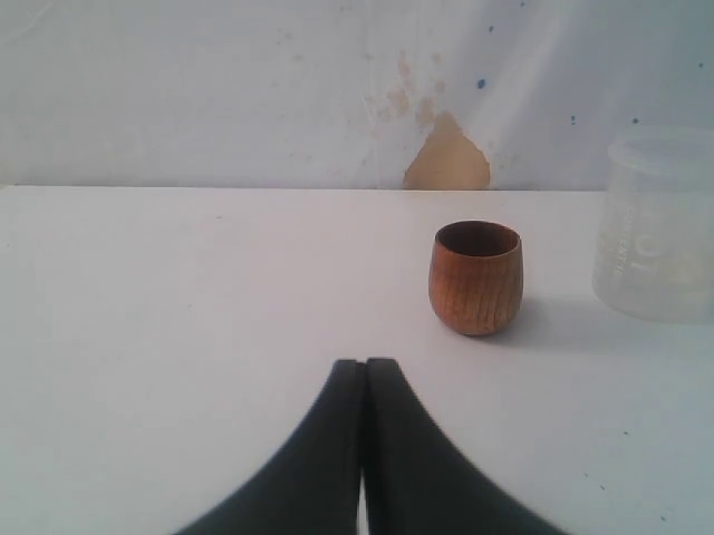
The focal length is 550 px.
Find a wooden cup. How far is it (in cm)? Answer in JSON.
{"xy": [484, 245], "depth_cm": 46.5}
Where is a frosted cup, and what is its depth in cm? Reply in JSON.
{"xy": [655, 240], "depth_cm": 43.9}
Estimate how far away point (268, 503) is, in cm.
6.6
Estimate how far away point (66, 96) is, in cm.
72.9
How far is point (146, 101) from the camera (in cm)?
72.0
